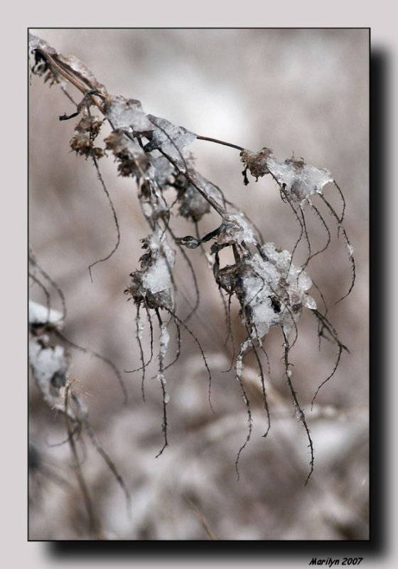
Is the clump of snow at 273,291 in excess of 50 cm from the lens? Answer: no
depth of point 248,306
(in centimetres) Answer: 21.5
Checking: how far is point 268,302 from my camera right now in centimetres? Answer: 21.8
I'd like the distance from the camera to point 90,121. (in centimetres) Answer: 21.6
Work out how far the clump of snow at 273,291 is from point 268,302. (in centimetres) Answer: 0.4
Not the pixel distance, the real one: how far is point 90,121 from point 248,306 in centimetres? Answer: 5.9
